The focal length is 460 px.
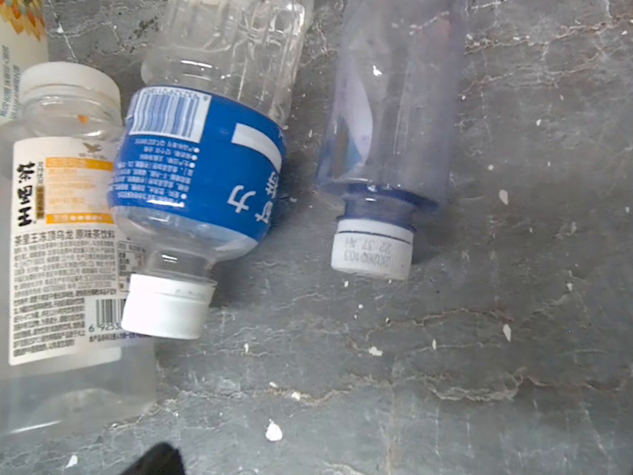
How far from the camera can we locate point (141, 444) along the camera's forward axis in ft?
0.787

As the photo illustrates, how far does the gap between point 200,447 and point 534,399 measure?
0.149 metres

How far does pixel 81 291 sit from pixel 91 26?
169 millimetres

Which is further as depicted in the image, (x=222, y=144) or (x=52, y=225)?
(x=52, y=225)

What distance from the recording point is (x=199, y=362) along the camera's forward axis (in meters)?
0.237

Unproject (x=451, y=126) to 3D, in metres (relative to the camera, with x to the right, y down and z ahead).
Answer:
(0.057, -0.044, 0.185)

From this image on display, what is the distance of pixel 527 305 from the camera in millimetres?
189

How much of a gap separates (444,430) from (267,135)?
13.8 cm

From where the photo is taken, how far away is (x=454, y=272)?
0.203 meters

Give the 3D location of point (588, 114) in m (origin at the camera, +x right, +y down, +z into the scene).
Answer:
(0.127, -0.054, 0.192)

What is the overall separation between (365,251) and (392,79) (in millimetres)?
64

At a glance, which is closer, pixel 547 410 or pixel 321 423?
pixel 547 410

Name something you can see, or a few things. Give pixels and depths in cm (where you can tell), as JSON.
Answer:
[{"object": "bluish clear bottle", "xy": [401, 62]}, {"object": "blue-labelled bottle", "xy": [209, 147], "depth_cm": 18.6}]

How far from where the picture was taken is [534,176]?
0.645 ft

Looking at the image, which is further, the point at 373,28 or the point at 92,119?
the point at 92,119

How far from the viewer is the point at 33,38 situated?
271mm

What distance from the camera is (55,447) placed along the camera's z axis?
254mm

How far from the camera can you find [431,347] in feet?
0.660
